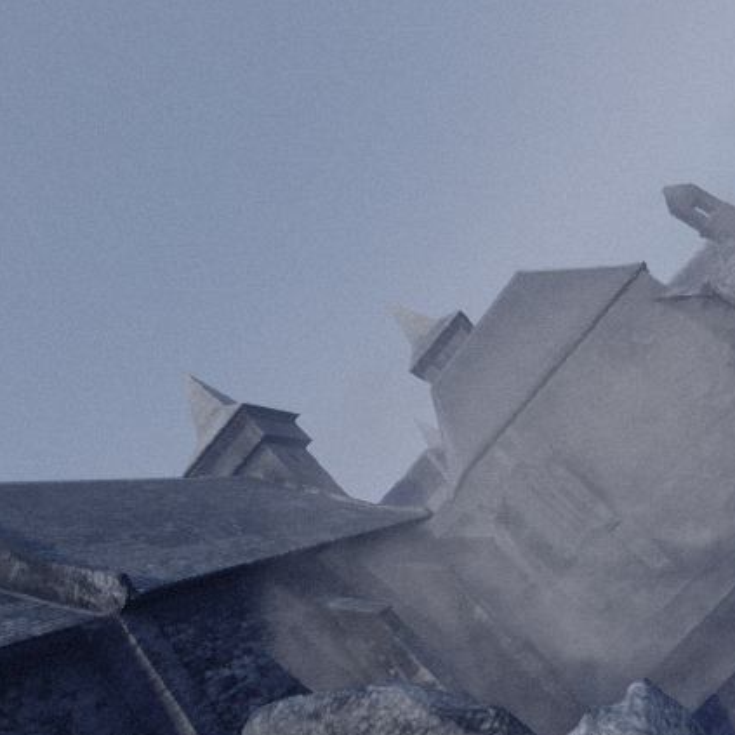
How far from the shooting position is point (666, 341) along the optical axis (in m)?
19.3

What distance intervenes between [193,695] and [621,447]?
1722 centimetres

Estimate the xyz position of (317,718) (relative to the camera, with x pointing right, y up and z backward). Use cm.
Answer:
(-65, -451, -664)

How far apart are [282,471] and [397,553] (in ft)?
24.3

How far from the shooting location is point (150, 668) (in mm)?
7214

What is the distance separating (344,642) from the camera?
34.1ft

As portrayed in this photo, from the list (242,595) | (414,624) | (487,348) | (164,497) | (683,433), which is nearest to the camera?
(242,595)

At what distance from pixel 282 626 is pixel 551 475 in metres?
13.2

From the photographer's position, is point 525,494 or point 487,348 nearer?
point 525,494

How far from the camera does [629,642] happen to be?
15.2 m

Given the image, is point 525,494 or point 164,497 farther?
point 525,494

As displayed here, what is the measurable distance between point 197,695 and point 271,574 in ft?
11.9

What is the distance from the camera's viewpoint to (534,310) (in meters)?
23.5

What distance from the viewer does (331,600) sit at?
1102cm

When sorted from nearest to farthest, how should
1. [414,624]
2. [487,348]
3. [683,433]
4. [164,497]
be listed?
[414,624] < [164,497] < [683,433] < [487,348]

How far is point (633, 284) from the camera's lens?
786 inches

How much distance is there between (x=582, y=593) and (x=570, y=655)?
3.28 meters

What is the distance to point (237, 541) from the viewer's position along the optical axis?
12.1 meters

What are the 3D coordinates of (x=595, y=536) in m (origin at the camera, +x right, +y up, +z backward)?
(8.48, -6.39, -20.07)

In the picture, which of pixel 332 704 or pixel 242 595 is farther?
pixel 242 595

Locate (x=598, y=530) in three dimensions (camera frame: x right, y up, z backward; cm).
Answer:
(859, -618, -2005)

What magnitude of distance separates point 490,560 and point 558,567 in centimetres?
362

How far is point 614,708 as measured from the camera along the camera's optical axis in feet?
18.7
